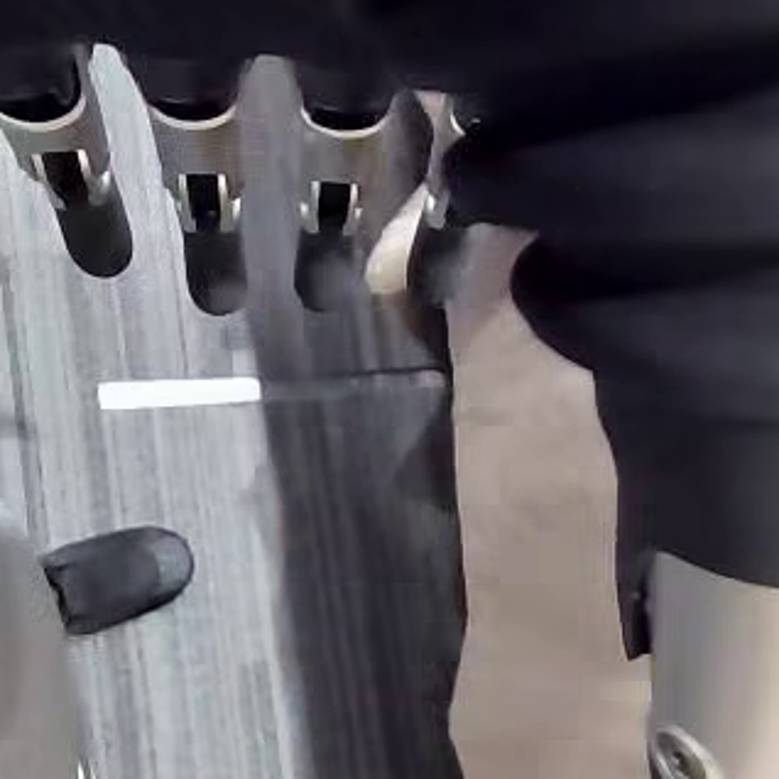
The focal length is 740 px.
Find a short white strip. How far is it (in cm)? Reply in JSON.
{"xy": [138, 393], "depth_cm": 59.1}
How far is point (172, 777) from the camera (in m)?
0.549
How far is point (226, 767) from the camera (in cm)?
56.2
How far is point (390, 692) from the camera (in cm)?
60.8
